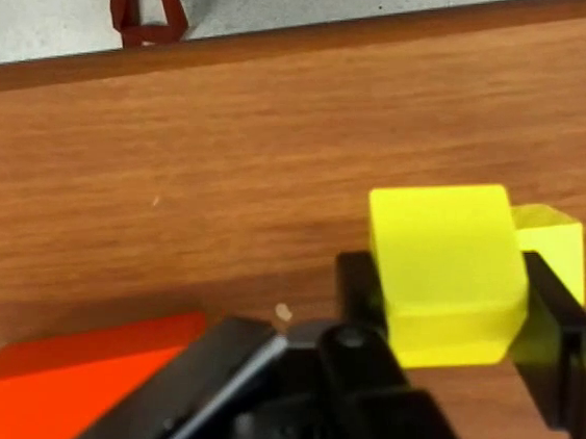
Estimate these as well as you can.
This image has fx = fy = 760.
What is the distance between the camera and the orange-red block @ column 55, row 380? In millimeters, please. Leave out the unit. 194
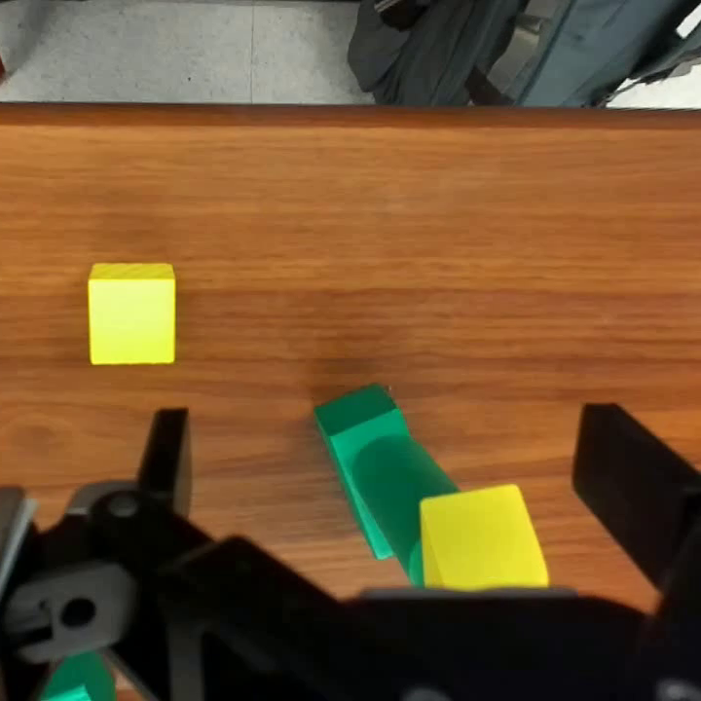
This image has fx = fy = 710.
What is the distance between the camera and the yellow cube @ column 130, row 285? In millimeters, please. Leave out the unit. 241
